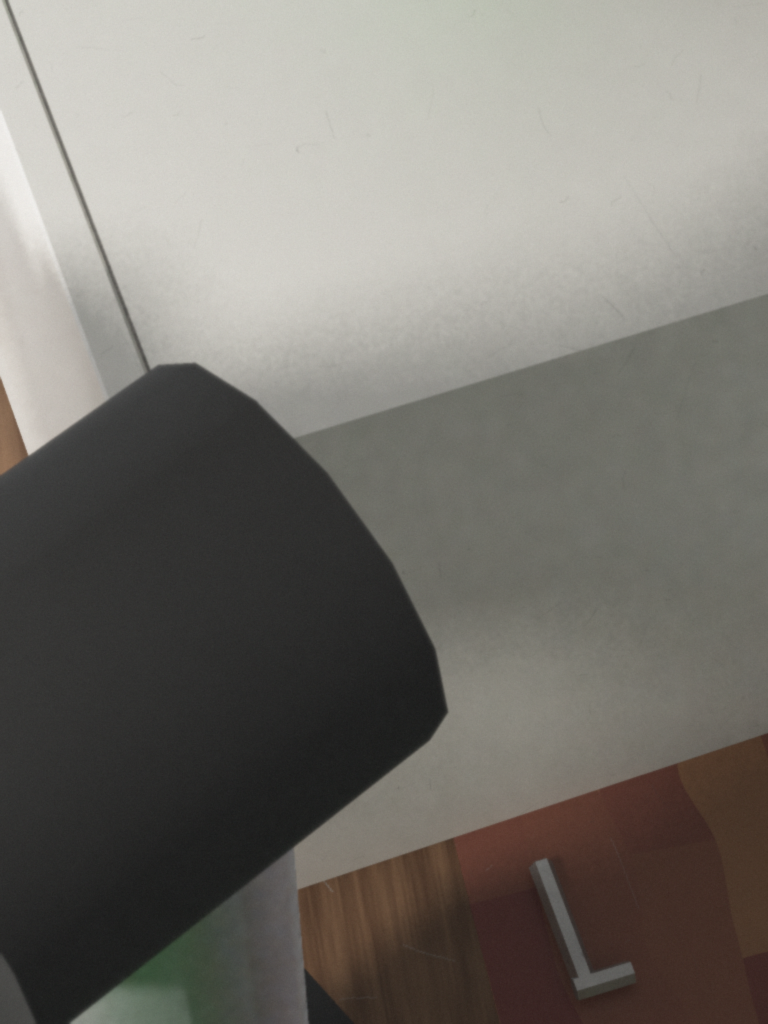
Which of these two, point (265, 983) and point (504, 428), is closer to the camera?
point (265, 983)

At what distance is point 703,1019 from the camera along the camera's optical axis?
108.2cm

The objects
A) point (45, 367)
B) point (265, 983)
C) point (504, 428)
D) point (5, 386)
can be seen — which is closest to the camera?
point (265, 983)

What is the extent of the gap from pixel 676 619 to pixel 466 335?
8.18 inches

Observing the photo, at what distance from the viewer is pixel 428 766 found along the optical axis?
1.055 meters

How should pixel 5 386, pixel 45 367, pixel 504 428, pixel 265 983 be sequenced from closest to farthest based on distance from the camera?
pixel 265 983
pixel 504 428
pixel 45 367
pixel 5 386

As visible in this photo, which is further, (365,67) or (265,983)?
(365,67)

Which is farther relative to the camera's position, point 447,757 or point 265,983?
point 447,757

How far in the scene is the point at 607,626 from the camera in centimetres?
101.0

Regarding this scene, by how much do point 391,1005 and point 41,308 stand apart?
0.988 feet

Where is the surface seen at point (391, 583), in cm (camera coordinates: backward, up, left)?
(-63.5, -1.5, -0.2)

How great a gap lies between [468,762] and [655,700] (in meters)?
0.072

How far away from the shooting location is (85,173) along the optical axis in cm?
88.0

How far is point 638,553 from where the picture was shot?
0.971 m

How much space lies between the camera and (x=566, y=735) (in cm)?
107.5

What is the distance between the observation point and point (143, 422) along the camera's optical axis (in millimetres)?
647

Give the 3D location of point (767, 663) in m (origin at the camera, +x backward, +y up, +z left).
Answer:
(-1.084, -0.055, -0.139)

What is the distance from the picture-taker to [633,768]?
3.684 feet

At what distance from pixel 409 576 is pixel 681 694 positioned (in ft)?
0.614

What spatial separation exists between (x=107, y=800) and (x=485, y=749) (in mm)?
461

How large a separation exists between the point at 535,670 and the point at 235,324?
21.9cm

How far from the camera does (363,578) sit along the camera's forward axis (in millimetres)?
631

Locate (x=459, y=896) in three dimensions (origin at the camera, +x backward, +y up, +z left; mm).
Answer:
(-1107, -142, -28)
